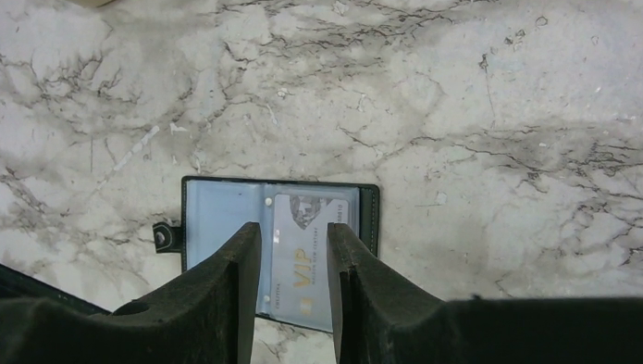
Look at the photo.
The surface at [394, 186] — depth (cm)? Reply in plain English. The estimated depth of the surface at [394, 186] from the camera is 26.0 centimetres.
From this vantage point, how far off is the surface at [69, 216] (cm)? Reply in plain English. The z-distance from the camera to the surface at [69, 216] is 37.1 centimetres.
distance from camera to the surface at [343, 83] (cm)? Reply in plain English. The surface at [343, 83] lies at roughly 26.8 centimetres from the camera.
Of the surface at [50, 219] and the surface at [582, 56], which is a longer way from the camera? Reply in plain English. Seen from the camera, of the surface at [50, 219] and the surface at [582, 56] the further one is the surface at [50, 219].
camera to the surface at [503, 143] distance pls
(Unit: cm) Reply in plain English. Judging by eye, the surface at [503, 143] is 23.5 centimetres from the camera.
